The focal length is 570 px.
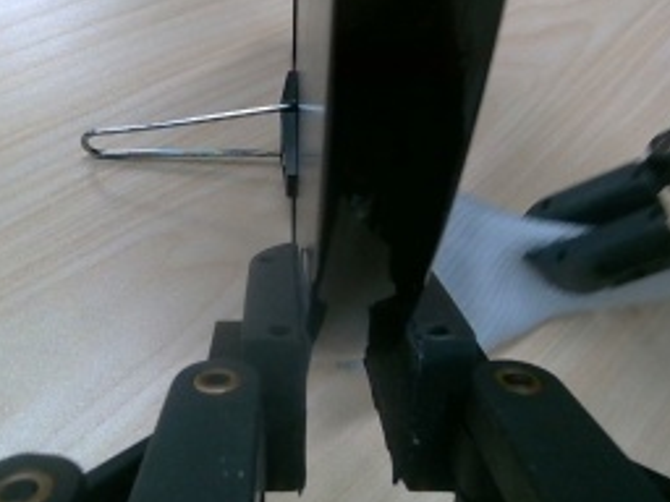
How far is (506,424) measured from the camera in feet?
0.22

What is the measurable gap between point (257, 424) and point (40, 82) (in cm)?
19.0

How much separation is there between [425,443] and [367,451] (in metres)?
0.10

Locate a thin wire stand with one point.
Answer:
(179,137)

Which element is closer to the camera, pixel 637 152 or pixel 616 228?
pixel 616 228

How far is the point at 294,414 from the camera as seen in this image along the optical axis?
0.08 meters

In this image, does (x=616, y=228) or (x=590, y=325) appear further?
(x=590, y=325)

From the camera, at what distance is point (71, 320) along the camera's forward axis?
0.17 meters

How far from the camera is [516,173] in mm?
246

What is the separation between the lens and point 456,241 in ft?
0.60

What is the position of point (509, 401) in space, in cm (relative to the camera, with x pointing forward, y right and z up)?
(7.1, 2.1, -1.8)

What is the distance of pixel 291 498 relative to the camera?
0.16 metres

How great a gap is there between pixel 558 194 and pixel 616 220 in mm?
19

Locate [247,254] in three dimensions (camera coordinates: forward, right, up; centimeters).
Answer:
(19.4, -3.0, -0.1)

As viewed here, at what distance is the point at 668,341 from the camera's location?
22.6 centimetres

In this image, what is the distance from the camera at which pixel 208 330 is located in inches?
6.97

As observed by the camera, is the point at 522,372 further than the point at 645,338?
No

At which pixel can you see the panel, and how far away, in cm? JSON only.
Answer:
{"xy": [401, 87], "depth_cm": 4.9}

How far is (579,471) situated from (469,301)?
12.8 cm
